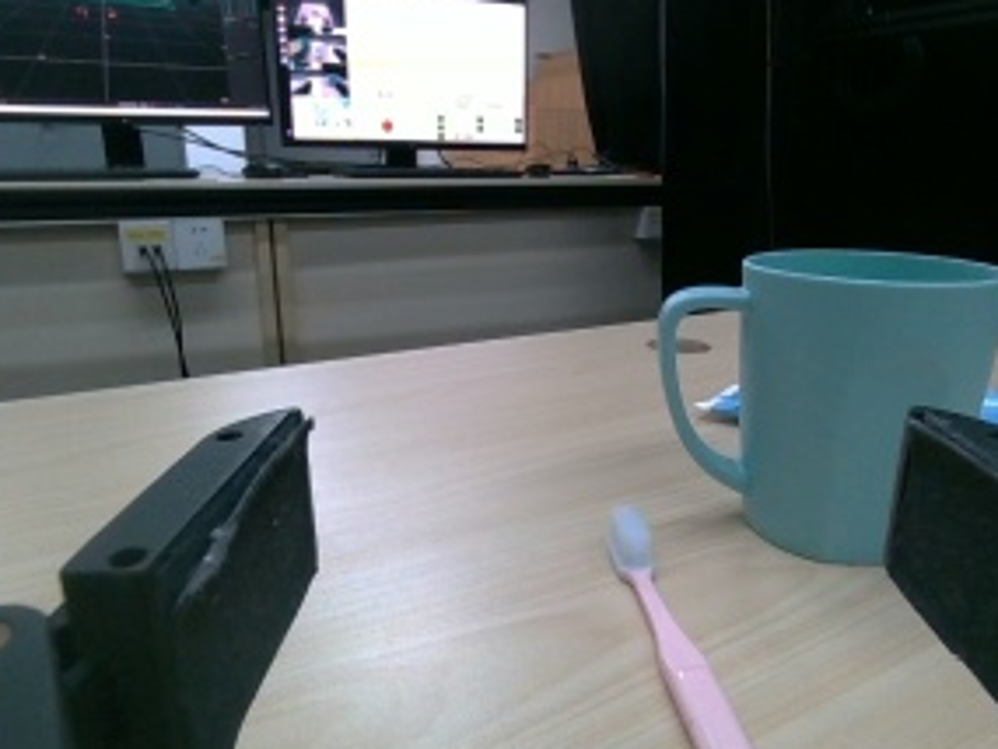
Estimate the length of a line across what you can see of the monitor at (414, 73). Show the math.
Actual size ≈ 56.9 cm
Edges: (281, 73), (527, 73)
Size in the image = 527 − 281 = 246 px
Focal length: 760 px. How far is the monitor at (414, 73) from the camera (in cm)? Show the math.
Depth = focal length × actual size ÷ size in the image = 760 × 56.9 ÷ 246 = 175.8 cm
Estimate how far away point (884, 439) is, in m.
0.25
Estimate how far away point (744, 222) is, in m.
1.51
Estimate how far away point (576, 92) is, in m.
2.25
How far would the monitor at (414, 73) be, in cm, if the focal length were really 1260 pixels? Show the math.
Depth = focal length × actual size ÷ size in the image = 1260 × 56.9 ÷ 246 = 291.4 cm
